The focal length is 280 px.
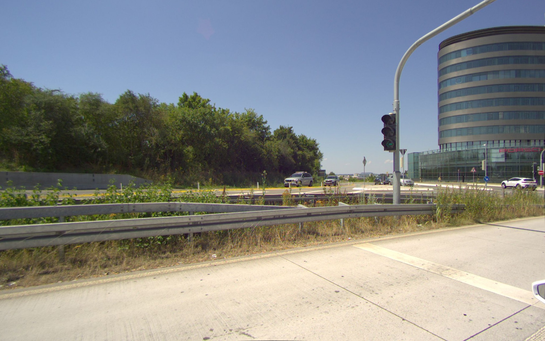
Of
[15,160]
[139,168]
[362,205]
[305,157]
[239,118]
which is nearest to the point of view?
[362,205]

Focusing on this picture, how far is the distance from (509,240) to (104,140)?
25822mm

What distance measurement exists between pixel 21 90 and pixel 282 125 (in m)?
40.3

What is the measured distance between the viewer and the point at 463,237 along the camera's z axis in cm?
674

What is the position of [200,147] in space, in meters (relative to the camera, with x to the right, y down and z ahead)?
(-8.01, -2.61, 30.09)

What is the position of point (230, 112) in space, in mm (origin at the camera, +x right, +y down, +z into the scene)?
(-5475, -7148, 34439)

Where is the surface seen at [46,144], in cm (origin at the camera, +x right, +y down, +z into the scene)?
(-1522, -178, 1866)

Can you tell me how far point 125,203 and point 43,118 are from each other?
18.9 meters

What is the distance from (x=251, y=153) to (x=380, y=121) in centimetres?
3026

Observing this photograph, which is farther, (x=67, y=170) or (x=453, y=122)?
(x=453, y=122)

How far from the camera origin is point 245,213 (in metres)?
5.65

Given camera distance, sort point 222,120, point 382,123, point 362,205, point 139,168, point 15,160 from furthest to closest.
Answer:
point 222,120 > point 139,168 > point 15,160 > point 382,123 > point 362,205

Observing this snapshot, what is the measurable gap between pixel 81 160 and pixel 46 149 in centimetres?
296

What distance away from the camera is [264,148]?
38.4m

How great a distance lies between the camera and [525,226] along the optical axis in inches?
327

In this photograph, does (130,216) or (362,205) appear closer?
(130,216)

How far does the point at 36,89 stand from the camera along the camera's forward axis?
19.5 metres

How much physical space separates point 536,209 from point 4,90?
108ft

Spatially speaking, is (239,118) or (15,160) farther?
(239,118)

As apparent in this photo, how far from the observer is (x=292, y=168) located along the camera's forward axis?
54.6 m

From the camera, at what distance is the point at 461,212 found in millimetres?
9342

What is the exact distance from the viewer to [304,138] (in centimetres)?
6316

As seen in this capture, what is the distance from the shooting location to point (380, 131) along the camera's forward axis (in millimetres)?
8911
